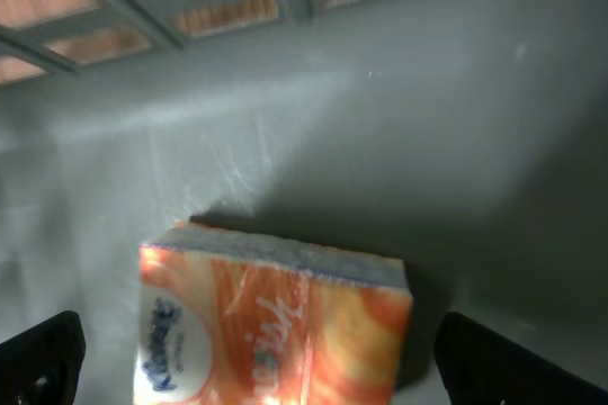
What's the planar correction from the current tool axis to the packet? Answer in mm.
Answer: Approximately 5 mm to the right and 4 mm up.
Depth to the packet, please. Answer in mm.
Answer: Maybe 94 mm.
